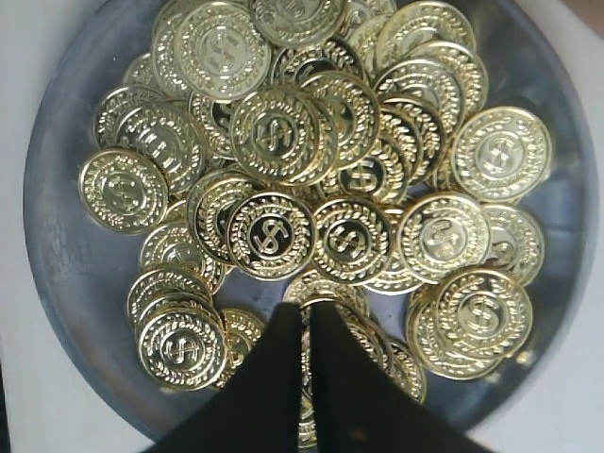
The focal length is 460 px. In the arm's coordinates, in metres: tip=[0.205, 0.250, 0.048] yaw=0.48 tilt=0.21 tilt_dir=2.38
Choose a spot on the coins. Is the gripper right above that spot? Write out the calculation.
Coins: at (273, 235)
Going straight down, the gripper lands at: (312, 279)
Error right in the image ~ -0.014 m
Error up in the image ~ 0.017 m
Image right, in the arm's axes = (cos(yaw), sin(yaw)) = (cos(0.48), sin(0.48)) = (0.887, 0.462)
Image up, in the arm's axes = (-sin(yaw), cos(yaw)) = (-0.462, 0.887)
Move = error right * image right + error up * image up = -0.014 * (0.887, 0.462) + 0.017 * (-0.462, 0.887) = (-0.020, 0.009) m
Goal = tip + move = (0.205, 0.250) + (-0.020, 0.009) = (0.185, 0.259) m
Distance to move = sqrt((-0.020)**2 + 0.009**2) = 0.022 m
Lined up (within 0.02 m)? 0.022 >= 0.02, so no
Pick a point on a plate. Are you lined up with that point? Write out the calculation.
Plate: at (76, 273)
Going straight down, the gripper lands at: (312, 279)
Error right in the image ~ -0.087 m
Error up in the image ~ -0.001 m
Image right, in the arm's axes = (cos(yaw), sin(yaw)) = (cos(0.48), sin(0.48)) = (0.887, 0.462)
Image up, in the arm's axes = (-sin(yaw), cos(yaw)) = (-0.462, 0.887)
Move = error right * image right + error up * image up = -0.087 * (0.887, 0.462) + (-0.001) * (-0.462, 0.887) = (-0.077, -0.041) m
Goal = tip + move = (0.205, 0.250) + (-0.077, -0.041) = (0.128, 0.209) m
Distance to move = sqrt((-0.077)**2 + (-0.041)**2) = 0.087 m
Lined up (within 0.02 m)? 0.087 >= 0.02, so no
